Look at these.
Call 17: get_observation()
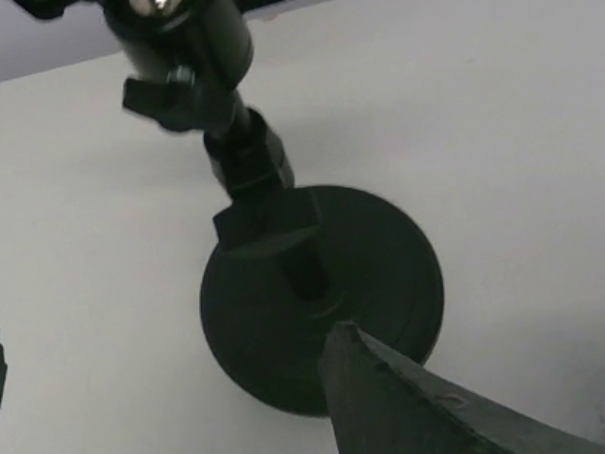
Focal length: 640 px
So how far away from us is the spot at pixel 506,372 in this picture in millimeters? about 285 mm
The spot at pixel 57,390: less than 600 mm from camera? yes
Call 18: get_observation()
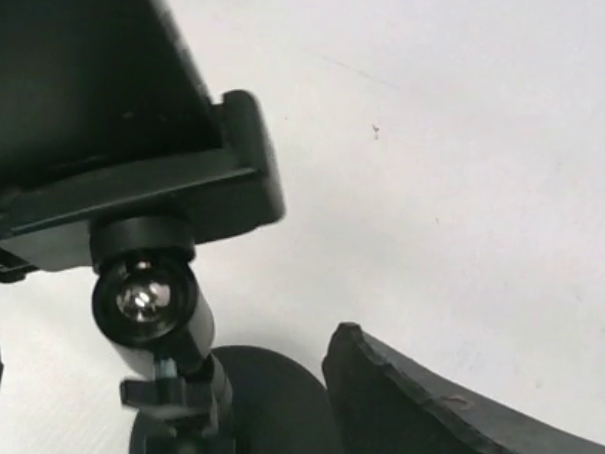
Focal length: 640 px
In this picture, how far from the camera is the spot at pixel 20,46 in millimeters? about 105 mm
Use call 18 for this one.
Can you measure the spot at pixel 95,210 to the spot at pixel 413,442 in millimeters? about 86 mm
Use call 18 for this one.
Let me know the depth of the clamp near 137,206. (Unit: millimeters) about 149 mm
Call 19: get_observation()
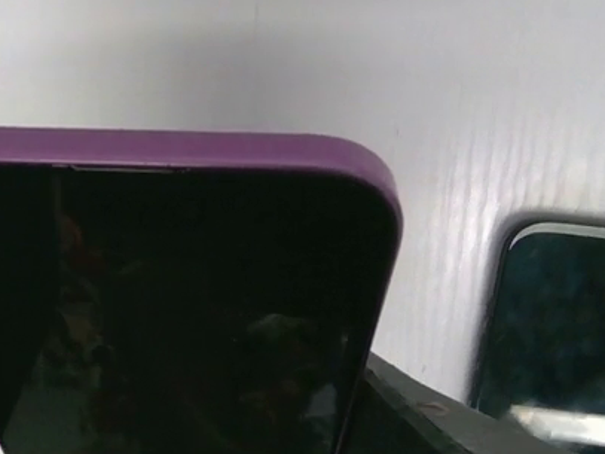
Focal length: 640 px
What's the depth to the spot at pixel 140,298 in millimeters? about 96 mm
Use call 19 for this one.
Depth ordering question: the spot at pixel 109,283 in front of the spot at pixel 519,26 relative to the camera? yes
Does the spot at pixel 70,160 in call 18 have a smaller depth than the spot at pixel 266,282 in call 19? no
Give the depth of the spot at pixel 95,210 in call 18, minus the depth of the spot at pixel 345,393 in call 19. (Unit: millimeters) 32 mm
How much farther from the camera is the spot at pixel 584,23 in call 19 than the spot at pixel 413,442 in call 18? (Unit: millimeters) 110 mm
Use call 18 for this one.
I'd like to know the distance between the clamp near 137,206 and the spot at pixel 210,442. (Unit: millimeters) about 89 mm
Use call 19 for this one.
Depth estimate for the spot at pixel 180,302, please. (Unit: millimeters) about 98 mm
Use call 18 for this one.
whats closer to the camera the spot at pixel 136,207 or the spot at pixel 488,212 the spot at pixel 136,207
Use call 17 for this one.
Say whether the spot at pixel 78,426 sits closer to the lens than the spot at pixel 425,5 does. yes
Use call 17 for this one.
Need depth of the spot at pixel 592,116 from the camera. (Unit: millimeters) about 328 mm
